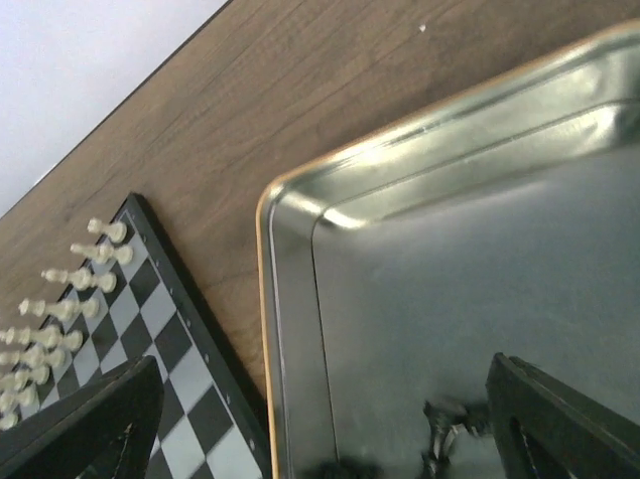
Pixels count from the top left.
Operator: In terms of distance to the camera, which is greater: the spot at [182, 264] or the spot at [214, 334]?
Robot: spot at [182, 264]
Operator: From this vantage point, how far off is the spot at [427, 335] in cm? Leave out the unit.
Robot: 19.7
Operator: At what distance from the camera does the spot at [348, 124] appear in cm? Leave out the unit.
Robot: 25.9
Operator: Depth reading at the spot at [518, 288] in cm? Leave out the unit.
Robot: 17.9
